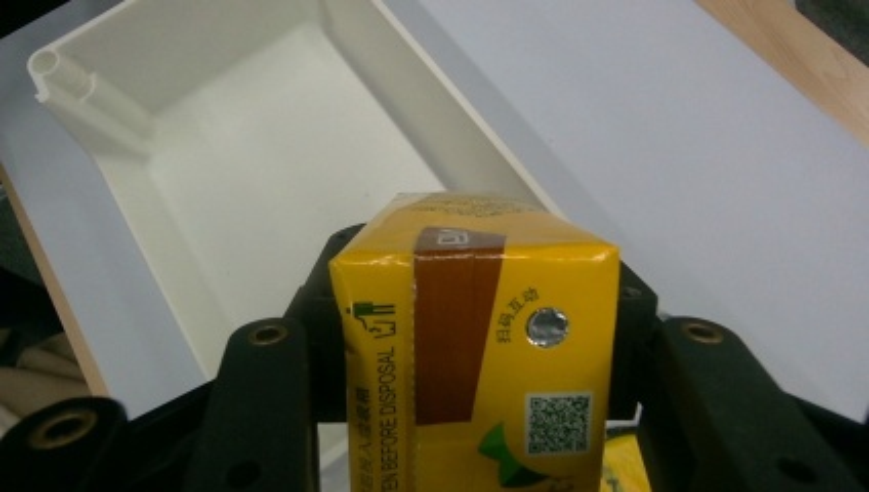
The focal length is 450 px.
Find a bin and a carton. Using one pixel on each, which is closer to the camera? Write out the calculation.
Bin: at (154, 70), depth ≈ 30.8 cm
Carton: at (476, 339), depth ≈ 6.9 cm
Compare the depths: 6.9 < 30.8
Answer: carton
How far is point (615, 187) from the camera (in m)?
0.30
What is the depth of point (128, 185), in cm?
30.7
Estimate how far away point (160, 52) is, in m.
0.30
